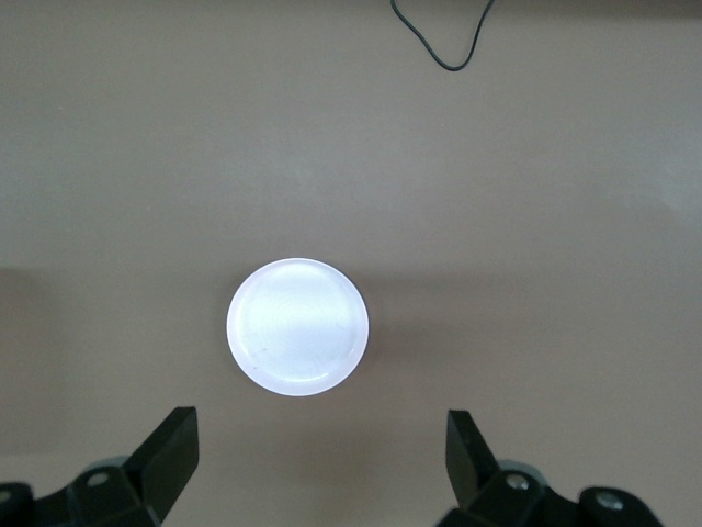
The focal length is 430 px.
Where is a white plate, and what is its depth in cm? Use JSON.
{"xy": [298, 315], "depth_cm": 56.7}
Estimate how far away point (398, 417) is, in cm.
58.8
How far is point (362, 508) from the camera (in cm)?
59.9
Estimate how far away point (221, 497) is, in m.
0.591
